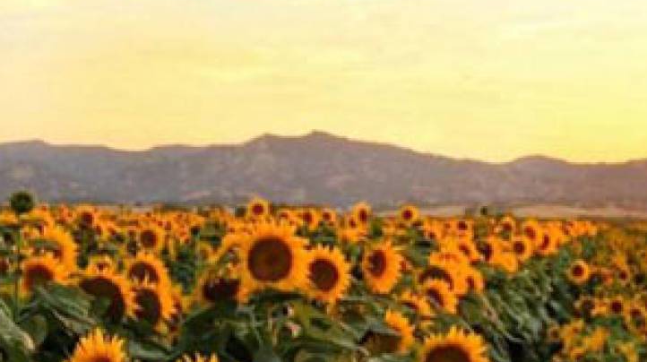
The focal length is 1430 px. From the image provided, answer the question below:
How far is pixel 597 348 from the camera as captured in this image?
1027 centimetres

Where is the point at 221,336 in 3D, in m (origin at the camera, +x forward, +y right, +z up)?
(6.03, -0.43, -0.66)

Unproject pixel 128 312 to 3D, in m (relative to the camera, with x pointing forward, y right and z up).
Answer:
(6.54, -0.90, -0.60)

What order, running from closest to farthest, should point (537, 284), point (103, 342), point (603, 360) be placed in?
point (103, 342) → point (603, 360) → point (537, 284)

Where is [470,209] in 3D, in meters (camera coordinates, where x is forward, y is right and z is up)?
(21.99, 2.27, -0.44)

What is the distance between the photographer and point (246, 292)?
629 cm

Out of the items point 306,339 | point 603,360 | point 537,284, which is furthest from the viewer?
point 537,284

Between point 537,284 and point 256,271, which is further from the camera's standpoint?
point 537,284

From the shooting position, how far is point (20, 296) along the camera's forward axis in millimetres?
6425

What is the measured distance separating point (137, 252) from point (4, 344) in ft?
19.1

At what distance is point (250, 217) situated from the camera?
41.3 ft

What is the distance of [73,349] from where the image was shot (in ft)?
20.8

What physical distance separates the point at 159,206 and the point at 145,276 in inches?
783

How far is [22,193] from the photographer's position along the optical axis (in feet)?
31.9

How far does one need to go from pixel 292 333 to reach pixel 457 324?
5.64 ft

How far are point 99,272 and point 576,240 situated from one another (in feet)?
77.6

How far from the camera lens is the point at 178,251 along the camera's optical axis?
1241 centimetres

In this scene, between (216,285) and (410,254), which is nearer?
(216,285)

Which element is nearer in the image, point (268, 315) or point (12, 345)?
point (12, 345)

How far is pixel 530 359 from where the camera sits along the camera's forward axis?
12319 mm

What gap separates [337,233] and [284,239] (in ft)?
14.3

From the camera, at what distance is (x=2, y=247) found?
7.38 metres

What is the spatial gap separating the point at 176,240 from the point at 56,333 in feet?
22.1
